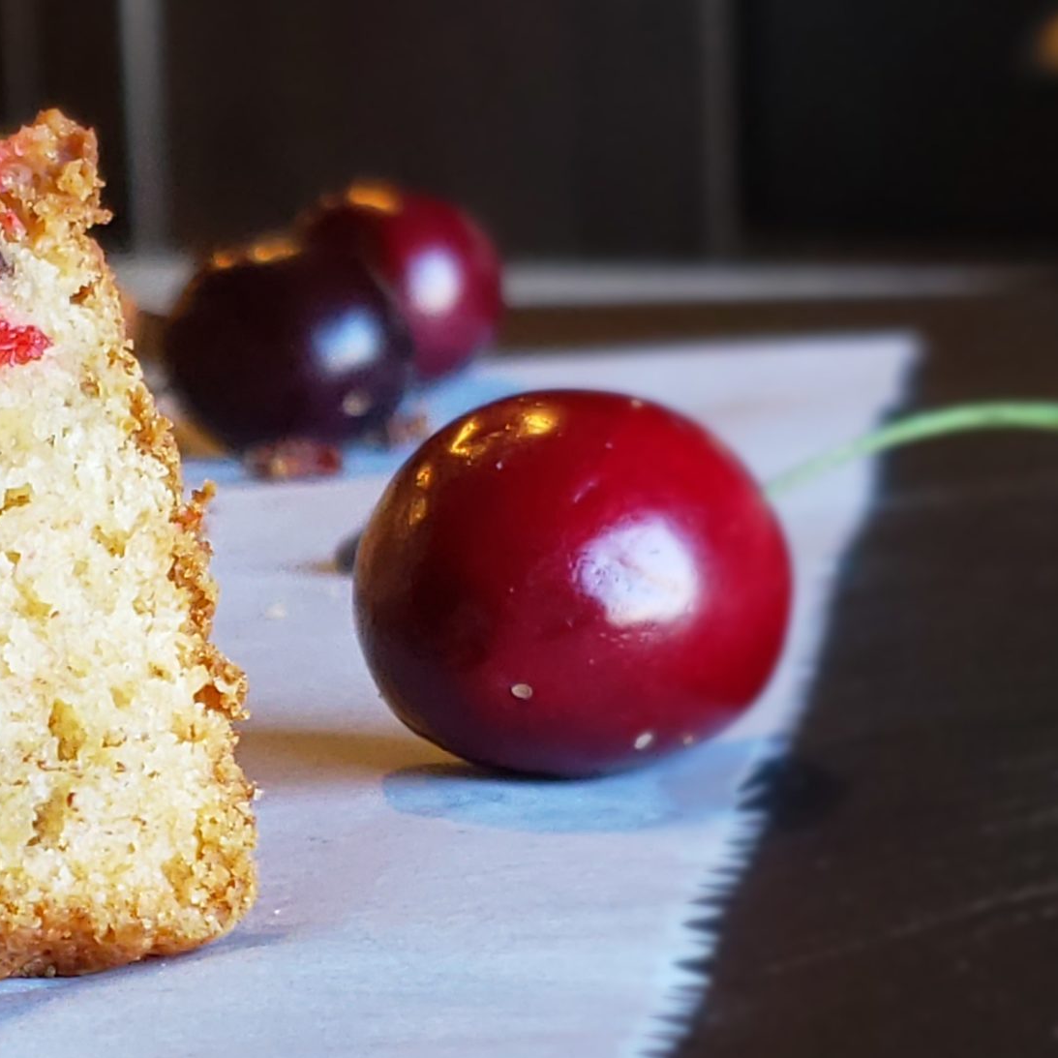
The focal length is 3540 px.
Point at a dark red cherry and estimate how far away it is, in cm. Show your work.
Position in the image: (570, 586)
Endpoints: (357, 601), (788, 571)
Span in pixels = √((788 − 357)² + (601 − 571)²) = 432 px
True span ≈ 2.7 cm
Depth = focal length × true span ÷ span in pixels = 3540 × 2.7 ÷ 432 = 22.1 cm
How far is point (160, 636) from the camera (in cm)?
19.5
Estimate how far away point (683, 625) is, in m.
0.218
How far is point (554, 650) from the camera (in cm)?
21.6
